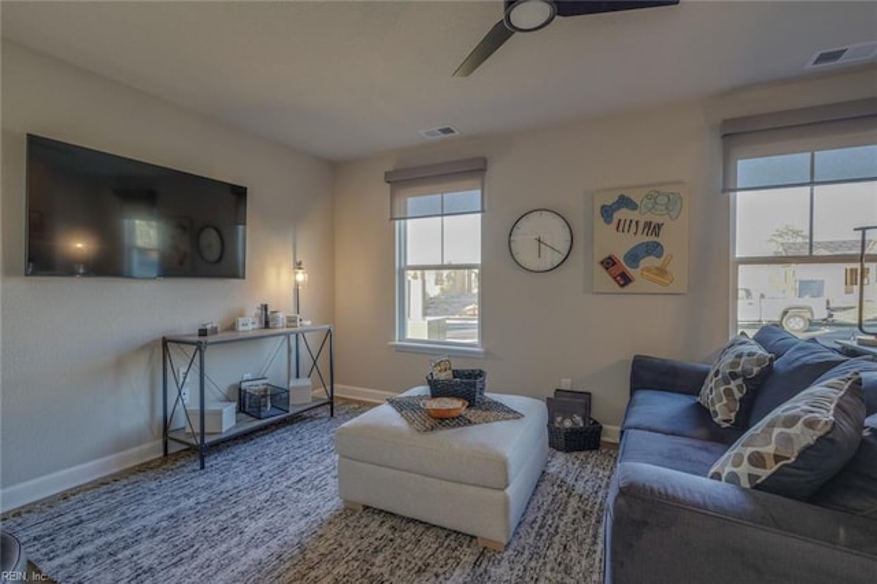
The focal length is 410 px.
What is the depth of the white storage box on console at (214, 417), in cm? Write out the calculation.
Endpoints: (188, 417), (236, 417)
Real size ≈ 33.8 cm
Size in pixels = 236 - 188 = 48 px
Distance from the camera = focal length × real size / size in pixels = 410 × 33.8 / 48 = 288.7 cm
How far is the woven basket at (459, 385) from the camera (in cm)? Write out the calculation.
Endpoints: (427, 385), (485, 385)
Real size ≈ 33.9 cm
Size in pixels = 485 - 427 = 58 px
Distance from the camera = focal length × real size / size in pixels = 410 × 33.9 / 58 = 239.6 cm
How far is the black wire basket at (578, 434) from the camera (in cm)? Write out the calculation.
Endpoints: (548, 438), (601, 434)
Real size ≈ 38.2 cm
Size in pixels = √((601 - 548)² + (438 - 434)²) = 53 px
Distance from the camera = focal length × real size / size in pixels = 410 × 38.2 / 53 = 295.5 cm
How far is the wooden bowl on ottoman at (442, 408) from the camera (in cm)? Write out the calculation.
Endpoints: (423, 407), (467, 407)
Real size ≈ 23.6 cm
Size in pixels = 467 - 423 = 44 px
Distance from the camera = focal length × real size / size in pixels = 410 × 23.6 / 44 = 219.9 cm
